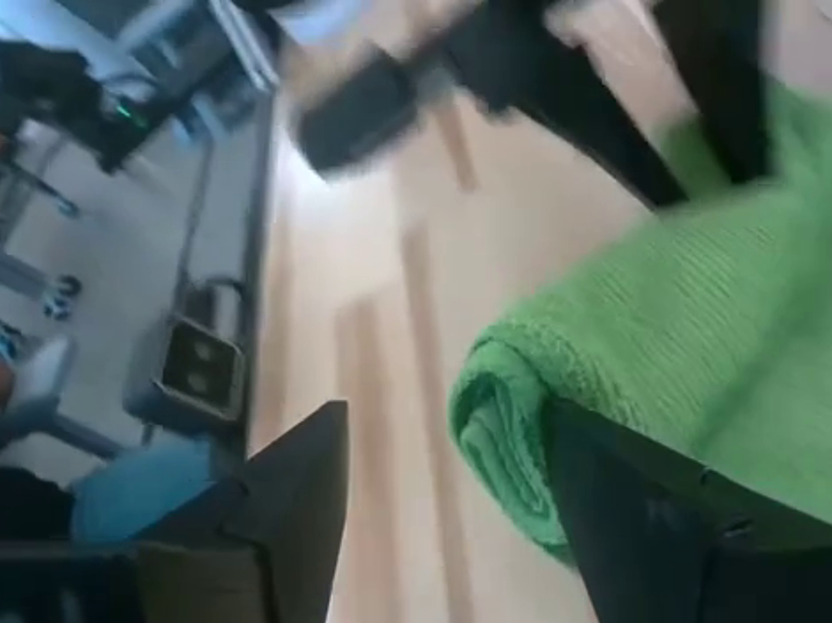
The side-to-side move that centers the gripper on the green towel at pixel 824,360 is 101 millimeters right.
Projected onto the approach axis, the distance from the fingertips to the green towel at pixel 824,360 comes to 39 millimeters.
